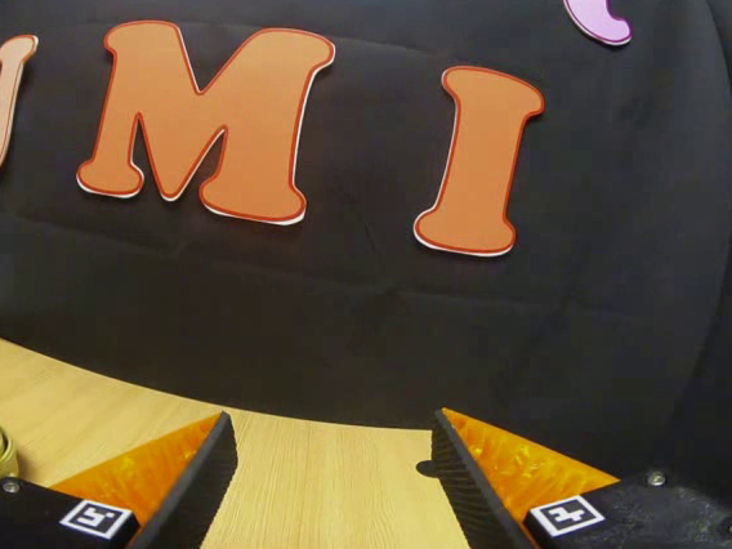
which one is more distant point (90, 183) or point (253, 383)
point (253, 383)
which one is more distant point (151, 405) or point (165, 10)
point (151, 405)
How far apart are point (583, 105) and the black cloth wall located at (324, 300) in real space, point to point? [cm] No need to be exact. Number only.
53
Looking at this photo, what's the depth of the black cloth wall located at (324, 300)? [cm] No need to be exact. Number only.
58
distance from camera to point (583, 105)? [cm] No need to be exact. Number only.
55
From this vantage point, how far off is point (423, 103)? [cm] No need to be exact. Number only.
53
